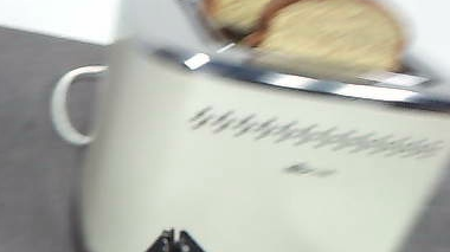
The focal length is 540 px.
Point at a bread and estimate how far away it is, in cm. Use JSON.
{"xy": [329, 34], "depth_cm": 33.4}
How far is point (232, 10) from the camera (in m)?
0.378
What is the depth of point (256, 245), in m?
0.375
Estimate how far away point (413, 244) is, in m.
0.520
